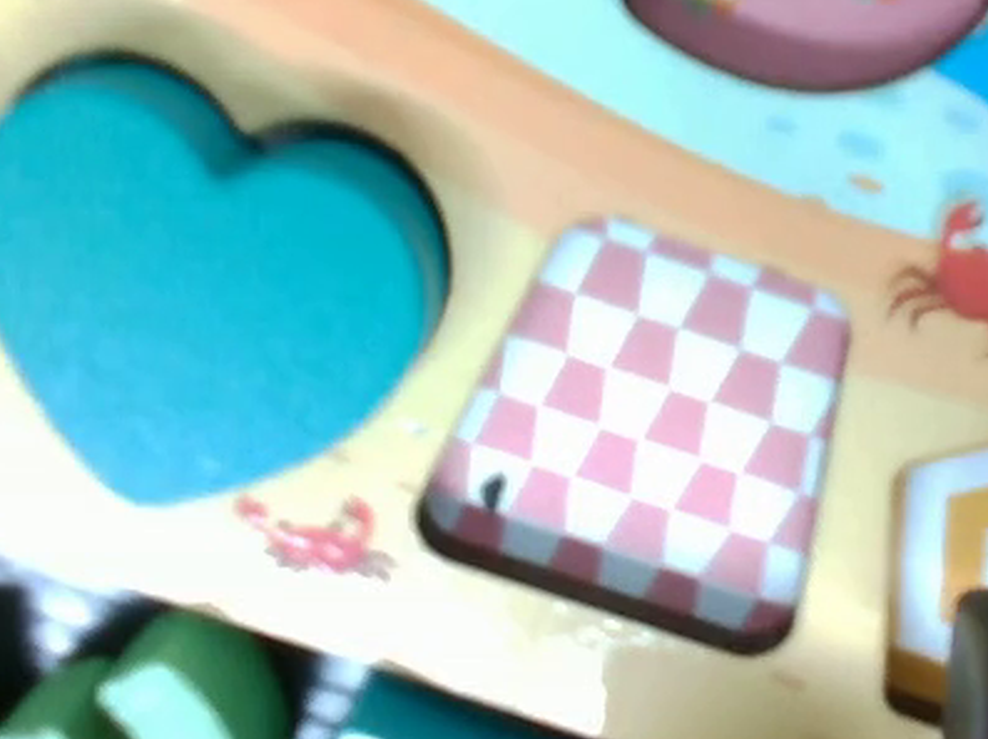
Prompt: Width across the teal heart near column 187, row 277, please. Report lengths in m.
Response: 0.029

